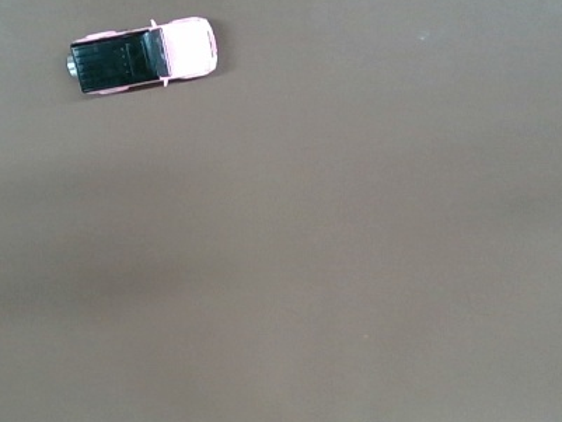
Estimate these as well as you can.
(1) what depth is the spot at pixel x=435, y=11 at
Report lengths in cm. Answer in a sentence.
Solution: The spot at pixel x=435, y=11 has a depth from the camera of 51.0 centimetres.
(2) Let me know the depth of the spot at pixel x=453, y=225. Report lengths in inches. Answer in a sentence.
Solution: From where the picture was taken, the spot at pixel x=453, y=225 is about 22.4 inches away.
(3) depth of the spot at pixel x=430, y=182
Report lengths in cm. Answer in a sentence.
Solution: The distance from the camera to the spot at pixel x=430, y=182 is 55.7 centimetres.
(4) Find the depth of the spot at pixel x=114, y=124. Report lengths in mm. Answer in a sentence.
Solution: The distance from the camera to the spot at pixel x=114, y=124 is 525 millimetres.
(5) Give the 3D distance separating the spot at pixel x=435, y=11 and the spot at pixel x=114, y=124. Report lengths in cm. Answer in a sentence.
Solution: A string stretched from the spot at pixel x=435, y=11 to the spot at pixel x=114, y=124 would measure 31.8 centimetres.
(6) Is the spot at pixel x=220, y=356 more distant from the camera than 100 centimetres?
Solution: no
